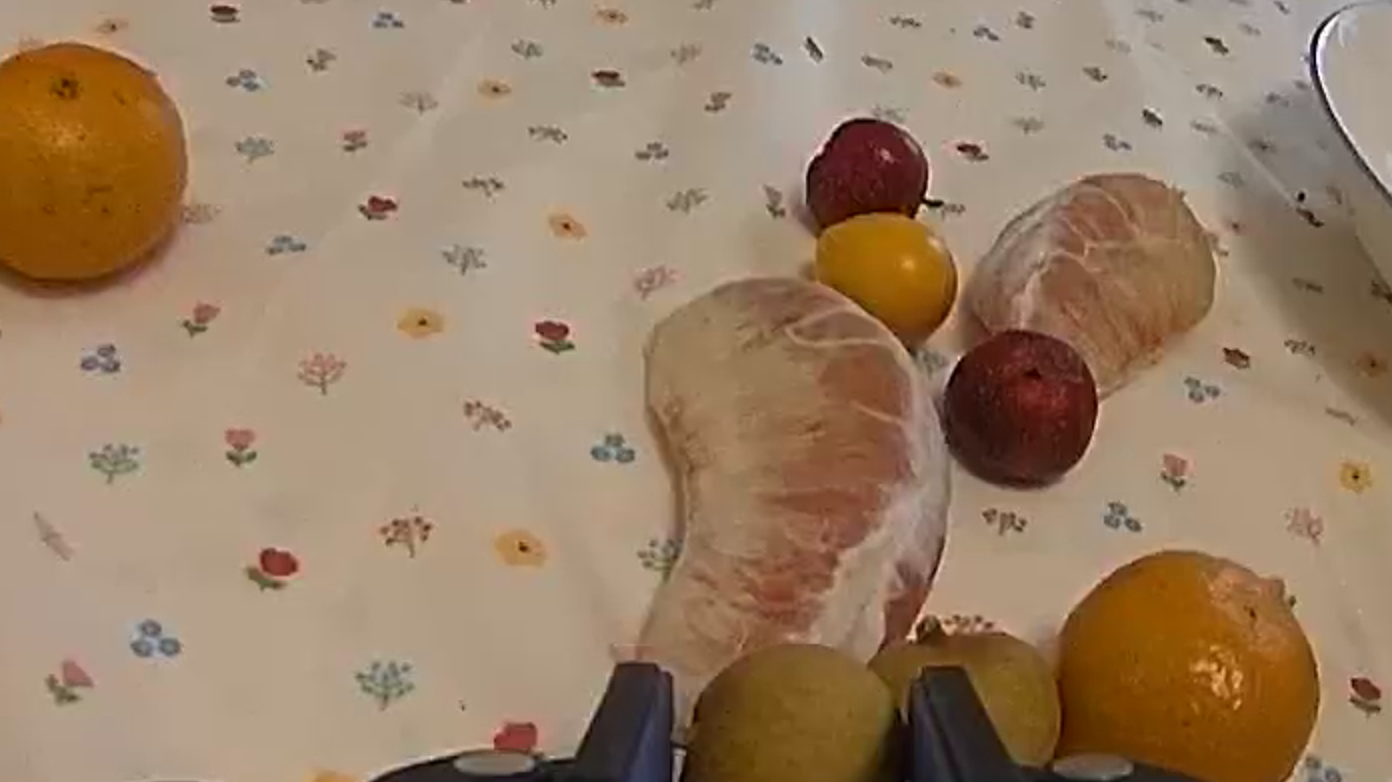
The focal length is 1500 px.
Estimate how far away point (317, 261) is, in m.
0.255
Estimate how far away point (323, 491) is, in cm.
21.6
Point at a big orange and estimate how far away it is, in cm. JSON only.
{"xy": [65, 145], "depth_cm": 22.0}
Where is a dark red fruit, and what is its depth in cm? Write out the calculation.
Pixel: (1019, 407)
Edge pixels: (1001, 480), (1038, 332)
Span in pixels = √((1038 − 1001)² + (480 − 332)²) = 153 px
Physical span ≈ 2.6 cm
Distance from the camera = focal length × physical span ÷ span in pixels = 1500 × 2.6 ÷ 153 = 25.5 cm
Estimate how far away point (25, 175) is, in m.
0.218
